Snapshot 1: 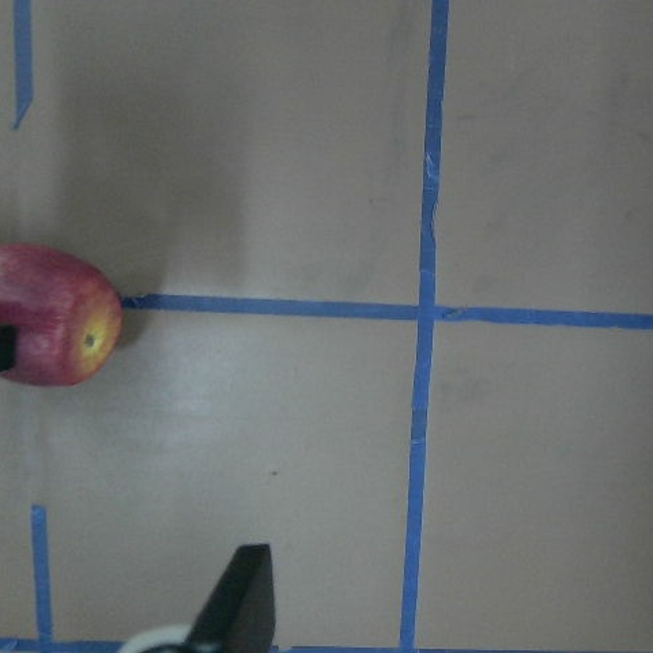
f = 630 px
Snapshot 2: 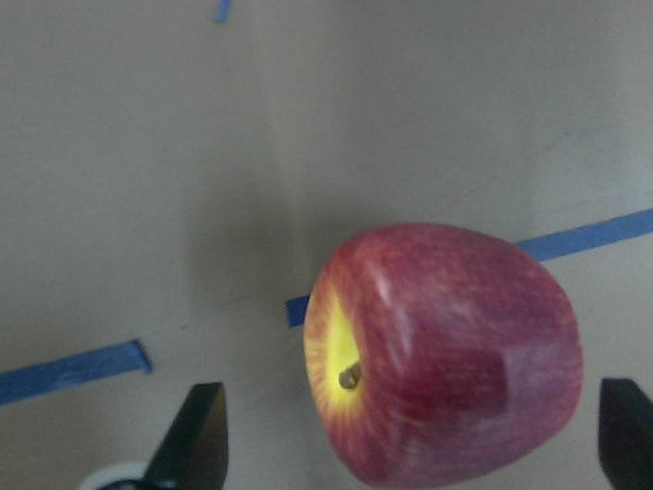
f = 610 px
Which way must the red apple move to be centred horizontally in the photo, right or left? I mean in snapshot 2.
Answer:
Left
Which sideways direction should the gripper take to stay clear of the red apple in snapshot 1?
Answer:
Right
